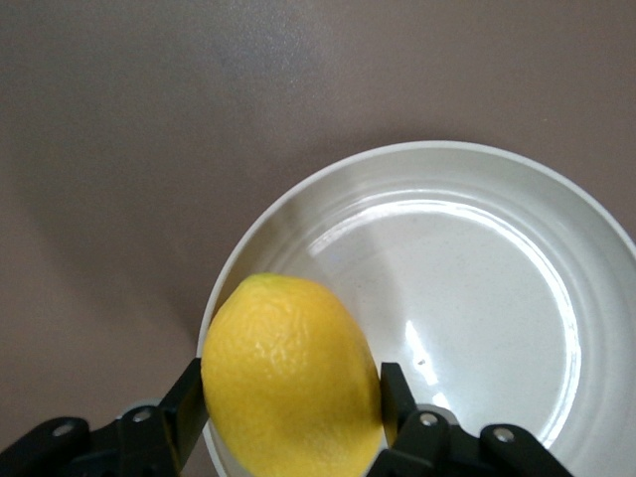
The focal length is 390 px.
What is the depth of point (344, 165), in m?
0.15
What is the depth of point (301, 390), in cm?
12.1
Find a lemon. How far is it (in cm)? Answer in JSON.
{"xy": [290, 378], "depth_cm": 12.1}
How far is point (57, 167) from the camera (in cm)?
17.9
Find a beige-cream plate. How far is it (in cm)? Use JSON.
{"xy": [596, 299], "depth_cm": 17.0}
